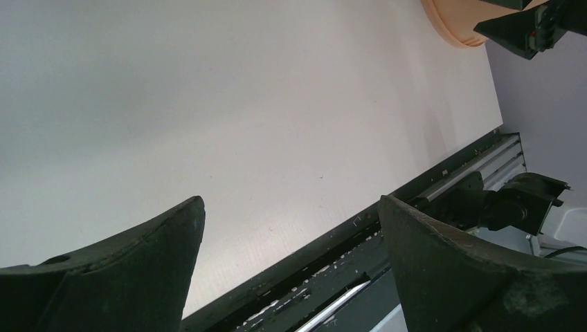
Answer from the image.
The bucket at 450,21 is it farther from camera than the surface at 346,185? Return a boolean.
True

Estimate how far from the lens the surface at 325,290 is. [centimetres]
38.2

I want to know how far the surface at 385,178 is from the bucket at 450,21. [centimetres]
32.0

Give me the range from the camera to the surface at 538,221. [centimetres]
40.6

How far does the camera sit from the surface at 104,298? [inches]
2.8

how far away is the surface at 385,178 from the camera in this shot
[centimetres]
45.3

